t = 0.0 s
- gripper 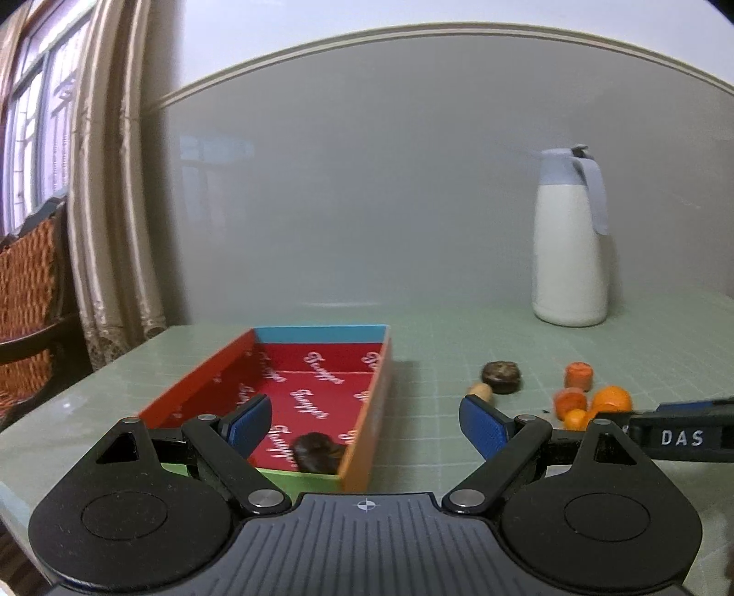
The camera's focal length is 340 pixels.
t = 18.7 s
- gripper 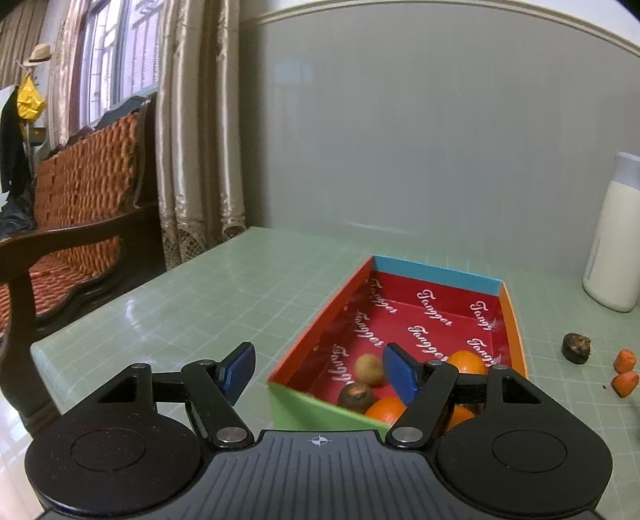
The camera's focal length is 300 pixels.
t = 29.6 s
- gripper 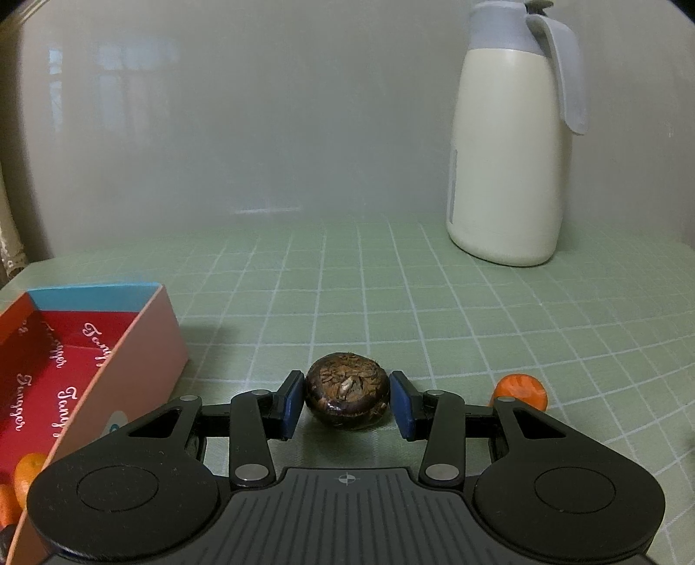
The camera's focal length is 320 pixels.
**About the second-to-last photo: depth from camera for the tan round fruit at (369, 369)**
Close to 23.0cm.

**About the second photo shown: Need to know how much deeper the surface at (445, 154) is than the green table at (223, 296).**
By about 11.5cm.

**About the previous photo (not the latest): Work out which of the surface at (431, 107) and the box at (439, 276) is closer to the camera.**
The box at (439, 276), it seems.

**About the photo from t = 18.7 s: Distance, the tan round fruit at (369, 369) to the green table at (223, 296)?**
23.3cm

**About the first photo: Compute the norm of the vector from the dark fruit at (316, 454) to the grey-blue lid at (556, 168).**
Around 47.7cm, point to point.

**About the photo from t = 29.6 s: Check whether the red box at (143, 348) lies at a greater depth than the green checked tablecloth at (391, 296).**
No.

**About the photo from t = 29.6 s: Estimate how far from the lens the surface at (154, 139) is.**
Its depth is about 35.0cm.

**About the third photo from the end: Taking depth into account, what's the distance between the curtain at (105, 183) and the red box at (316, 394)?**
Somewhere around 67.8cm.

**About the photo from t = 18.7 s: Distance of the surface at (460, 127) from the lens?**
It's roughly 46.6cm from the lens.

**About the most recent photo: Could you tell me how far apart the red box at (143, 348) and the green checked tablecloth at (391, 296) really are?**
It's about 18.6cm.

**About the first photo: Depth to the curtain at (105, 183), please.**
It's 55.5cm away.

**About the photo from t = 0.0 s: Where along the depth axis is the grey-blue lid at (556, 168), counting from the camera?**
40.8cm or so.

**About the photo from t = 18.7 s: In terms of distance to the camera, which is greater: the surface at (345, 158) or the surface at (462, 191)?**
The surface at (345, 158) lies farther out.

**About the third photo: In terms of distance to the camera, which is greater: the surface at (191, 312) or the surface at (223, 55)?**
That's the surface at (223, 55).

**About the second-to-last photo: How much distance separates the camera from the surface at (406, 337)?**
It's roughly 30.6cm from the lens.

